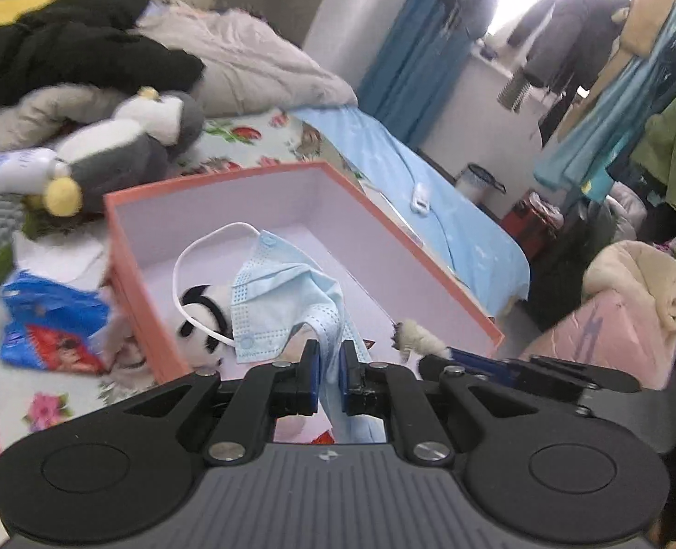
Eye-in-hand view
Relative to the camera, the surface at (503, 73) sits at a depth of 182.0 cm.
The surface at (258, 339) appears at a camera distance of 16.1 cm.
In this image, the depth of the surface at (254, 8) is roughly 165.2 cm.
The camera is separated from the surface at (300, 25) by 166.5 cm.
Looking through the camera, the surface at (348, 499) is about 4.8 cm away.
Looking at the surface at (55, 179) and the surface at (387, 284), the camera sits closer to the surface at (55, 179).
